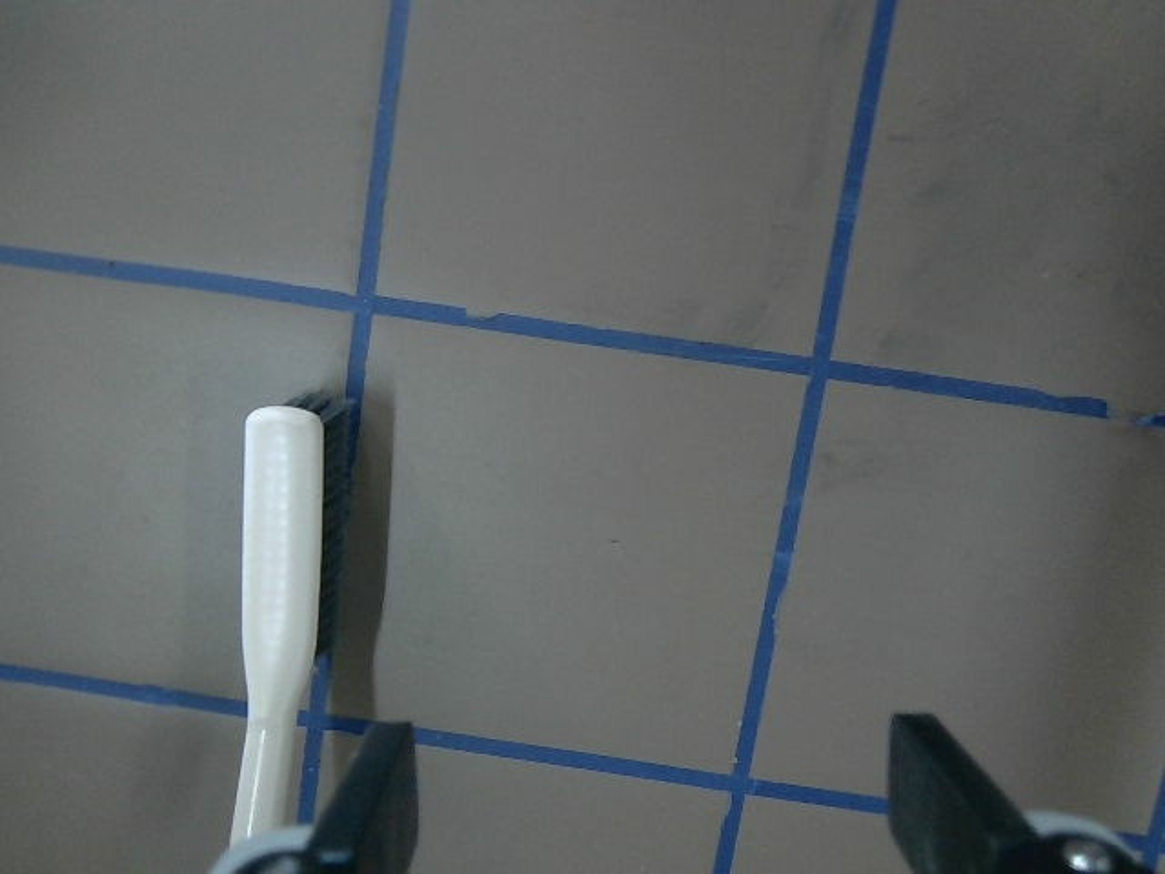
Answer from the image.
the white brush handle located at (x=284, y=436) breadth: 1.4 in
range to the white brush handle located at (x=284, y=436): 15.8 in
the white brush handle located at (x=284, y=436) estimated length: 8.4 in
